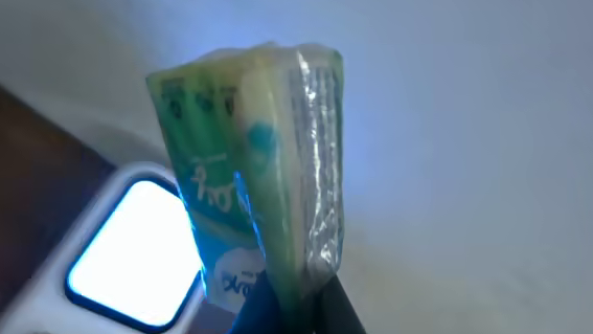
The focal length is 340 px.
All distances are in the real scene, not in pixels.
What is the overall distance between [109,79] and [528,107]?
10.64 inches

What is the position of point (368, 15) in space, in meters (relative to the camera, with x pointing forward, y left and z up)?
(0.170, -0.037, 0.077)

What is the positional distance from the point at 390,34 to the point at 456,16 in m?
0.03

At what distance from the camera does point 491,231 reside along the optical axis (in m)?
0.24

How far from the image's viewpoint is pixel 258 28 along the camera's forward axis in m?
0.19

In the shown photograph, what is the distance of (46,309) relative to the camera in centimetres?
18.1

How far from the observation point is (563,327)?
0.30 metres

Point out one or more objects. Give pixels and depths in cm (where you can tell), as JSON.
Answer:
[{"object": "white scanner", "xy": [121, 260], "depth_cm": 20.4}, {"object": "green packet", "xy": [263, 176]}]

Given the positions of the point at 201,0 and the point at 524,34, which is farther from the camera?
the point at 201,0

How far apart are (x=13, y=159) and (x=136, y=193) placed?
0.391 ft

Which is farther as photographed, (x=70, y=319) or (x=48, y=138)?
(x=48, y=138)

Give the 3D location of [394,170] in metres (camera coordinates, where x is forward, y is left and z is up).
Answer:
(0.231, -0.067, -0.002)

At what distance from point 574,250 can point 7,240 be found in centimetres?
39.3

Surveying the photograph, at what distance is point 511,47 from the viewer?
0.16 m

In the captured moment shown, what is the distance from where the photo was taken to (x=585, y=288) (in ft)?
0.84

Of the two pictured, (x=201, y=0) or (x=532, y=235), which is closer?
(x=201, y=0)

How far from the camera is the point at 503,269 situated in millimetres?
268

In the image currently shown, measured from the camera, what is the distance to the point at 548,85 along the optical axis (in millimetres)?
169
